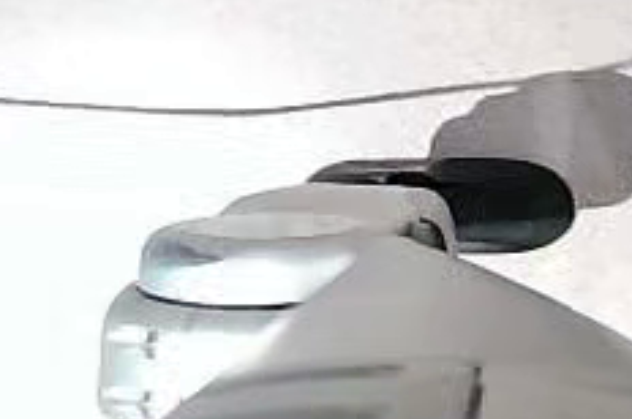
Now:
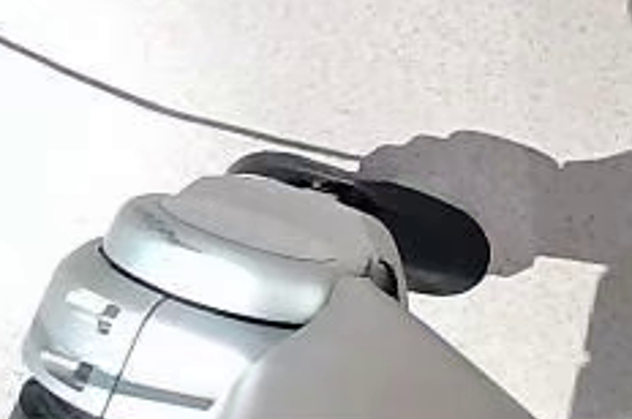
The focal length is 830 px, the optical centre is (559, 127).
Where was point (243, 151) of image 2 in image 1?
[306, 168]
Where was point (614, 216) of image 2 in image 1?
out of view
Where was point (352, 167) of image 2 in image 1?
[419, 155]
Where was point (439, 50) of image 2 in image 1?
[456, 17]
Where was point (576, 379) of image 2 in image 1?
out of view
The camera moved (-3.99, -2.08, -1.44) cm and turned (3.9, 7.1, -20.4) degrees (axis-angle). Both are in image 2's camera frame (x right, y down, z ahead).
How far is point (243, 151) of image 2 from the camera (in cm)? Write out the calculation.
In image 1: (306, 168)
Lens distortion: small
With the camera's turn undone = (306, 168) rotated by (-3.9, -7.1, 20.4) degrees = (181, 113)
Disparity in x = 181 - 243 = -62 px
Pixels from centre = 181 - 559 = -378 px
Depth = (focal length * move right - pixels from centre * move ahead) / disparity = (830 * (-3.99) - (-378) * (-1.44)) / (-62) = (-3311.7 - 544.32) / (-62) = -3856.02 / (-62) = 62.2 cm
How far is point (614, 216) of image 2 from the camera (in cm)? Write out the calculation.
In image 1: out of view, so can't triangulate
Estimated depth: about 75.2 cm
